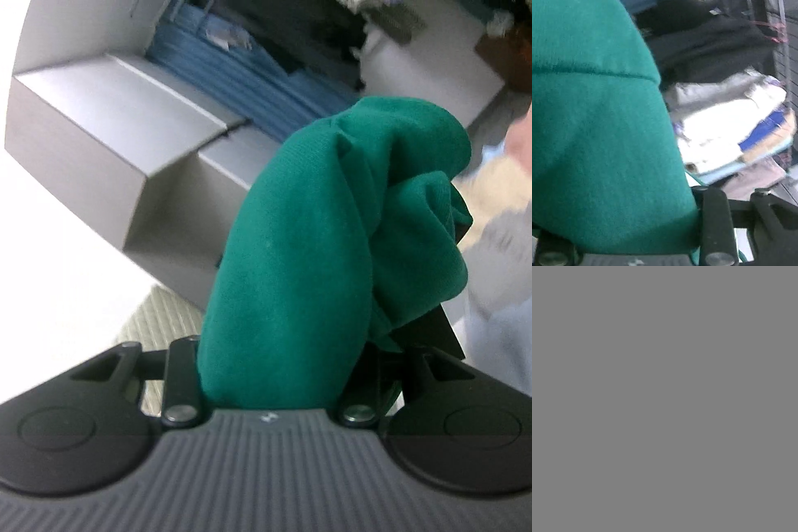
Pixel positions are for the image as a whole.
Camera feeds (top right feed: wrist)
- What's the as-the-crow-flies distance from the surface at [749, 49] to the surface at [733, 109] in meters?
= 0.36
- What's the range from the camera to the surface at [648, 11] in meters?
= 2.18
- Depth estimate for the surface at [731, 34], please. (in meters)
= 1.53
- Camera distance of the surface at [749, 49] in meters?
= 1.47
